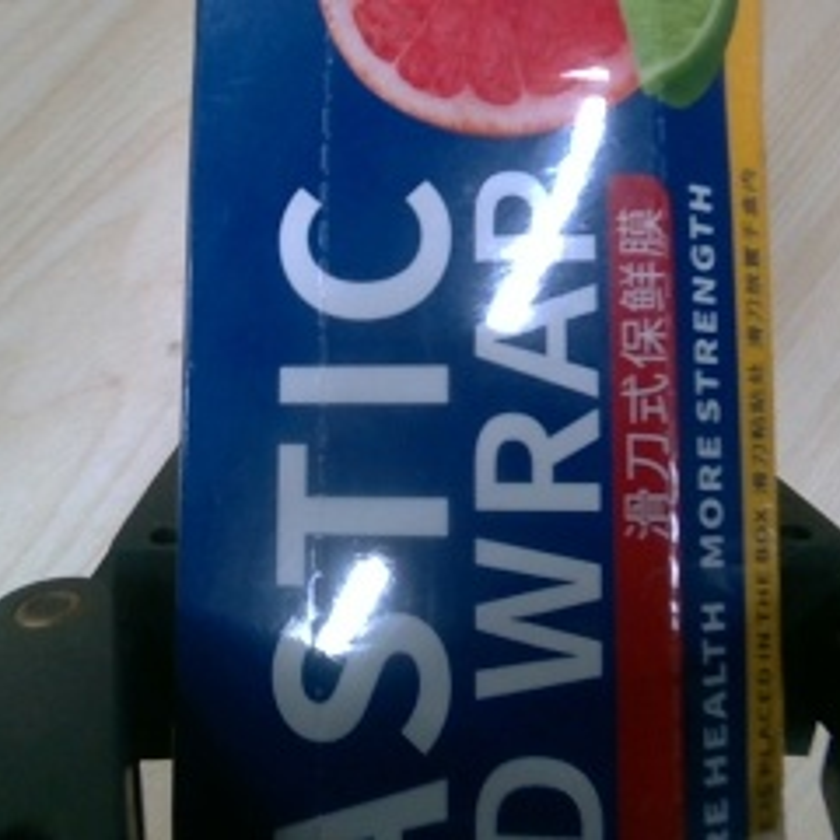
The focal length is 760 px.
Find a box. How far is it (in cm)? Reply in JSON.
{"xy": [481, 638], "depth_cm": 6.7}
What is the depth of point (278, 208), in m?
0.070
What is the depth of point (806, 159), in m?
0.191
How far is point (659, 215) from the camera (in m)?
0.070
